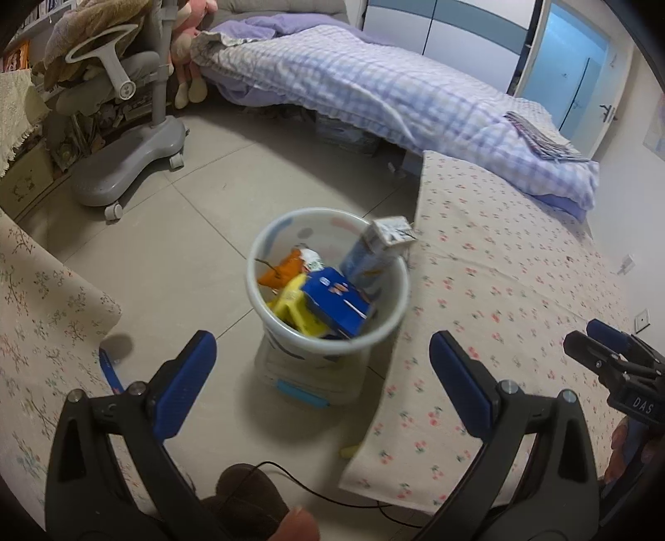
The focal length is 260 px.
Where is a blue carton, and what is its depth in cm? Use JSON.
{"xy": [333, 299], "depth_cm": 25.8}
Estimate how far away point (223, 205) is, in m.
0.745
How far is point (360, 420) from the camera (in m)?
0.450
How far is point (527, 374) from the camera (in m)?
0.207
